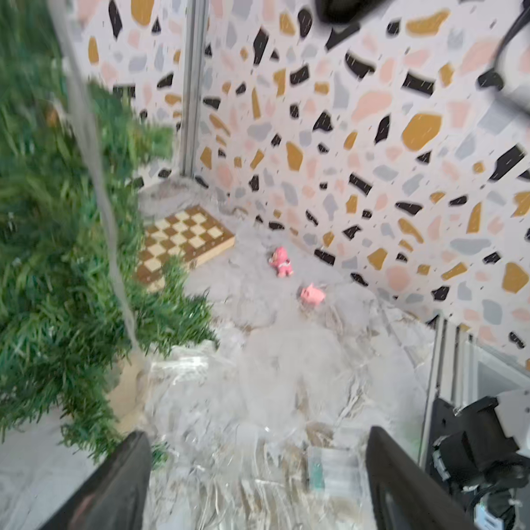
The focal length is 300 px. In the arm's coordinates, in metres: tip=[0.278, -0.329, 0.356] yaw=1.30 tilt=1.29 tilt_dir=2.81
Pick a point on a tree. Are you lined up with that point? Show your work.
Tree: at (9, 321)
Spot straight below the gripper: below the picture
Offset right in the picture ~ -0.151 m
Offset up in the picture ~ 0.092 m
Picture right, in the arm's axes = (cos(yaw), sin(yaw)) = (cos(1.30), sin(1.30)) = (0.267, 0.964)
Picture up, in the arm's axes = (-sin(yaw), cos(yaw)) = (-0.964, 0.267)
Move = offset right * picture right + offset up * picture up = -0.151 * (0.267, 0.964) + 0.092 * (-0.964, 0.267) = (-0.129, -0.121) m
New position = tip + move = (0.278, -0.329) + (-0.129, -0.121) = (0.149, -0.450) m
Length of the move = sqrt((-0.129)**2 + (-0.121)**2) = 0.177 m
Lined up (within 0.02 m)? 0.177 >= 0.02, so no
